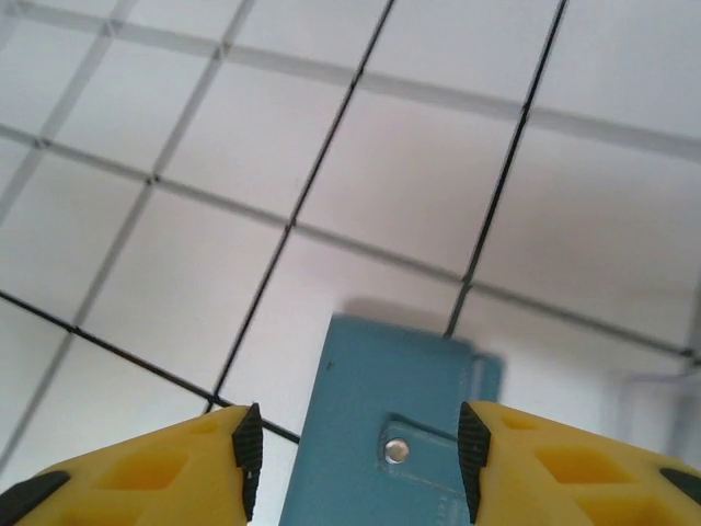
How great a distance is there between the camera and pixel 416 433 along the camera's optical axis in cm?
18.1

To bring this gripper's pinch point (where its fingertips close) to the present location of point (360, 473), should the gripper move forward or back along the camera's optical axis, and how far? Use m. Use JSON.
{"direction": "forward", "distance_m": 0.089}

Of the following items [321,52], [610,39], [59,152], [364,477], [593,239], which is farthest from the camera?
[59,152]

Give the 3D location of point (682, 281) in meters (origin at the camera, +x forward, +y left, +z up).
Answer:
(0.193, -0.150, -0.006)

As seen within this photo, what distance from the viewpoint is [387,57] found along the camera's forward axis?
259 mm

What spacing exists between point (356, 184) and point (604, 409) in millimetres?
160

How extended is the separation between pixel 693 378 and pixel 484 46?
7.83 inches

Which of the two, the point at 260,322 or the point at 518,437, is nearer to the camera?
the point at 518,437

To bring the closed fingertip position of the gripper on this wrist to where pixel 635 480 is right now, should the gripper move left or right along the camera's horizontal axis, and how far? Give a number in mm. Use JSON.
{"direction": "right", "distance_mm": 37}

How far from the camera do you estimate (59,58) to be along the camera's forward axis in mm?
318

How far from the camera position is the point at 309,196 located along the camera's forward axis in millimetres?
243

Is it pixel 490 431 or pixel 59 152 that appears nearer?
pixel 490 431

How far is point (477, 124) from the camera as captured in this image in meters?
0.235

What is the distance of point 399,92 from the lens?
25.1 cm

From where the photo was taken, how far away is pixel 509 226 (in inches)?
8.51

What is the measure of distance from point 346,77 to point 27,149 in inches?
8.97

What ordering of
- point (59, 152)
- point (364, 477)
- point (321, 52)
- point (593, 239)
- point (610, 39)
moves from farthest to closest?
point (59, 152), point (321, 52), point (610, 39), point (593, 239), point (364, 477)

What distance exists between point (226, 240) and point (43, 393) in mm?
135

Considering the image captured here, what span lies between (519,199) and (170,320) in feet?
0.648

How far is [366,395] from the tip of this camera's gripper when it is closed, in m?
0.100

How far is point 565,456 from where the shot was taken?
0.069 meters

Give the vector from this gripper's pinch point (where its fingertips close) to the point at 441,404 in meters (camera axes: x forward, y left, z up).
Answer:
(0.091, -0.037, -0.024)

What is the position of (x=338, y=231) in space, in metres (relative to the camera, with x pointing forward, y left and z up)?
(0.234, 0.006, 0.019)

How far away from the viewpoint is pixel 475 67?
24.6 centimetres

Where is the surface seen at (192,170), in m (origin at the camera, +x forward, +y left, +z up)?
(0.265, 0.097, 0.060)

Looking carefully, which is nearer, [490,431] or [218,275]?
[490,431]

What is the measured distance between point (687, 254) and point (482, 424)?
0.180 m
